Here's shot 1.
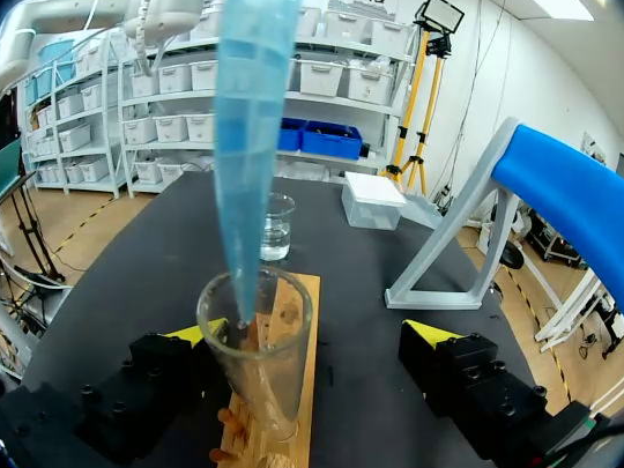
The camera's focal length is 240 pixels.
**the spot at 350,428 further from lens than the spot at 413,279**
No.

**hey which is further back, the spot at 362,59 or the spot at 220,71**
The spot at 362,59.

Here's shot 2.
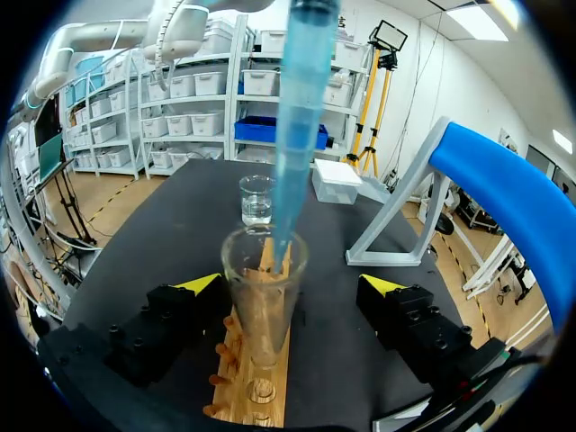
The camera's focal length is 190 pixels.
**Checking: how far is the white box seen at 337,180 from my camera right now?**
434 millimetres.

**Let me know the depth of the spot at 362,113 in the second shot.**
1402 millimetres.

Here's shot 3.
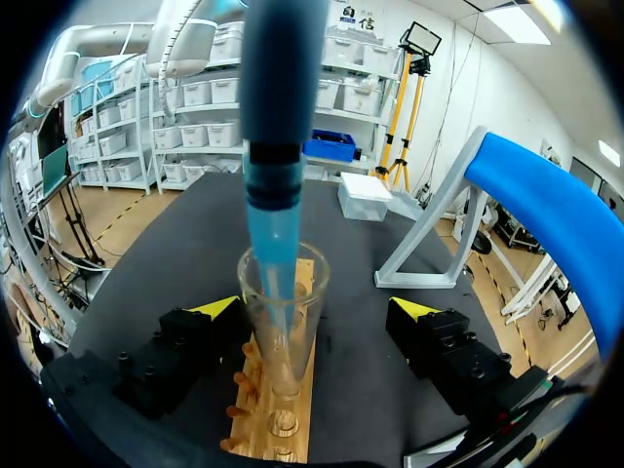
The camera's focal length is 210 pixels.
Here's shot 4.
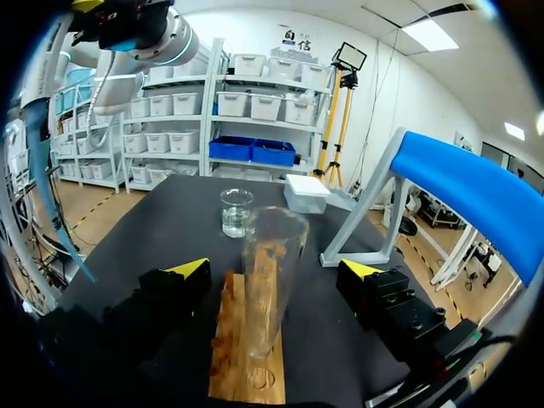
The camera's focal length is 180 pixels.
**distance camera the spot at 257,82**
1534 millimetres.

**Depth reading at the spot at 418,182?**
172 millimetres.

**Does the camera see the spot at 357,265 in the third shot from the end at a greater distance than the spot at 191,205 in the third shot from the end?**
No.

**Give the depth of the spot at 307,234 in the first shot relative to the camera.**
430 millimetres.

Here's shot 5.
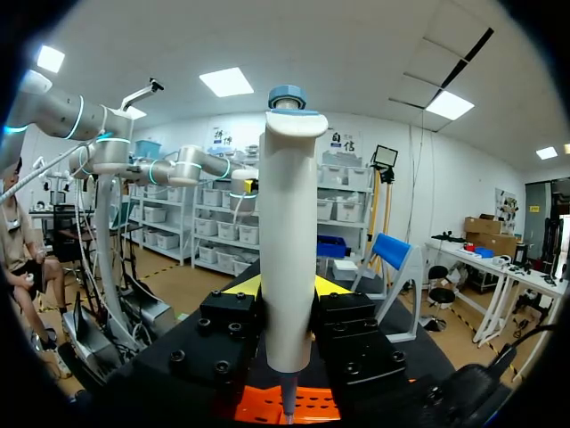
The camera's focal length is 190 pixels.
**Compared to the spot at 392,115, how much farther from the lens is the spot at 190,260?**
393 millimetres.

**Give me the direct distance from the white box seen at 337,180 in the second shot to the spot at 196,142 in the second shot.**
2081 millimetres.

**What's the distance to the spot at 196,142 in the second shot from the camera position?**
1945 millimetres.

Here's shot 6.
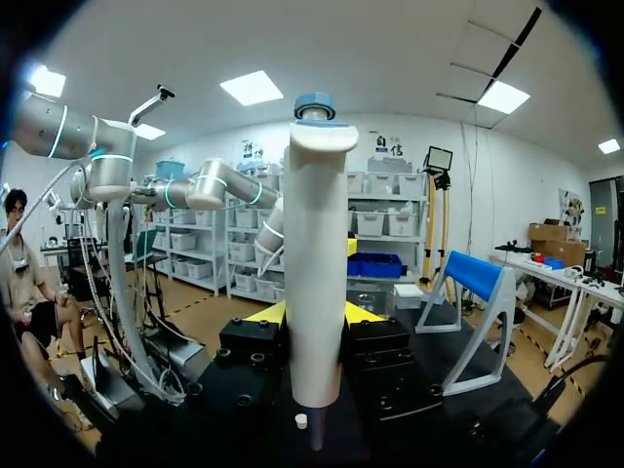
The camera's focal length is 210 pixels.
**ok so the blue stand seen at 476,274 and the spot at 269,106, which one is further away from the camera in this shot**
The spot at 269,106.

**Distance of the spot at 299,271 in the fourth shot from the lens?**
297 millimetres.

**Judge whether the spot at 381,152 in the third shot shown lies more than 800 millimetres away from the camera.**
Yes.

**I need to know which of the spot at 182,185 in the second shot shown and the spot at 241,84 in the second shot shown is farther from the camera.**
The spot at 241,84 in the second shot shown.

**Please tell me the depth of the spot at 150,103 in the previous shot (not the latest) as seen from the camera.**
2274 millimetres.

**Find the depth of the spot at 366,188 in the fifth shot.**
2067 millimetres.

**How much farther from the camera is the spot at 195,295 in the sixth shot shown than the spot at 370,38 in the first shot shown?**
1152 millimetres.

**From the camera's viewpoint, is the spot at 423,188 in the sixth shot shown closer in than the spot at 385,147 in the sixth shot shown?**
Yes.

